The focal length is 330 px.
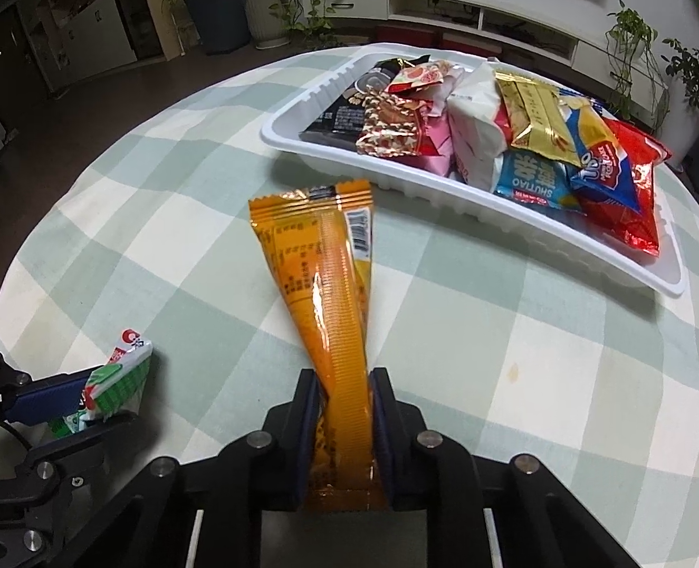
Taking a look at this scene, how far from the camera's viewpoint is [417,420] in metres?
0.09

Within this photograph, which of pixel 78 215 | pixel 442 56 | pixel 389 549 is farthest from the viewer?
pixel 442 56

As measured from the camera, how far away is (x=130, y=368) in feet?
0.35

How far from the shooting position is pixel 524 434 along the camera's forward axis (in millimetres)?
110

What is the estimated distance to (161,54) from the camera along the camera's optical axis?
1942 millimetres

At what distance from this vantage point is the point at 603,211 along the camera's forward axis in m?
0.15

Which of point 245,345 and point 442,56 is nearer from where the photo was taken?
point 245,345

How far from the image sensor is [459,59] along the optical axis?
0.32m

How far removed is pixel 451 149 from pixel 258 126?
0.14 m

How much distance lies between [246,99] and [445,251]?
225 millimetres

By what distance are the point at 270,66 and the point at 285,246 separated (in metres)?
0.31

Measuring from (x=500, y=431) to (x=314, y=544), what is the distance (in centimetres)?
8.6

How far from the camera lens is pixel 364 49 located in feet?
1.07

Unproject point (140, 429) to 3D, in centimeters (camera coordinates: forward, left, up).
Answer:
(11.4, 9.5, -6.5)

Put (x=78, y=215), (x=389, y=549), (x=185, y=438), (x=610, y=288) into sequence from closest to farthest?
(x=389, y=549) < (x=185, y=438) < (x=610, y=288) < (x=78, y=215)

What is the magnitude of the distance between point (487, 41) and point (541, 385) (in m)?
1.85

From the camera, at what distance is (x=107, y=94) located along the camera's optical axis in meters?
1.81

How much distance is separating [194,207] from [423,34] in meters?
1.83

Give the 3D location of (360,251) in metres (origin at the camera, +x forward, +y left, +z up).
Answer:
(0.115, -0.004, 0.012)

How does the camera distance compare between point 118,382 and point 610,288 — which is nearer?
point 118,382

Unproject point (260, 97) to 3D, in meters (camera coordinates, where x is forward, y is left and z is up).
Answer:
(0.248, 0.078, 0.167)

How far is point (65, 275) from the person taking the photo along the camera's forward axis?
0.16 metres

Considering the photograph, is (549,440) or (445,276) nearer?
(549,440)
